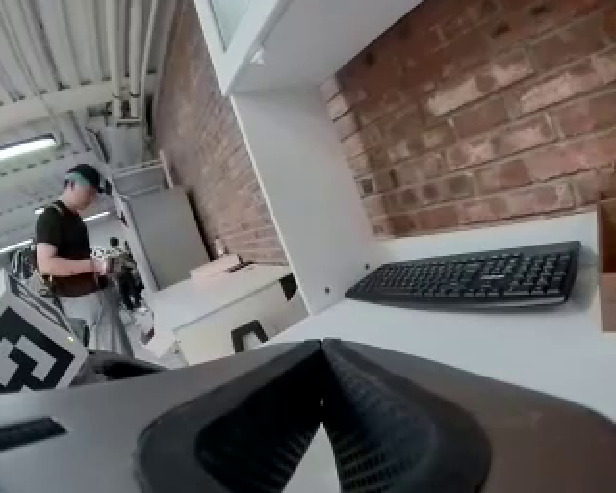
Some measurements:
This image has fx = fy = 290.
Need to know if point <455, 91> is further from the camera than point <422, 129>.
no

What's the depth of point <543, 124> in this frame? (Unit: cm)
Looks like 37.4 cm.

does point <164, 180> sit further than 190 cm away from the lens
yes

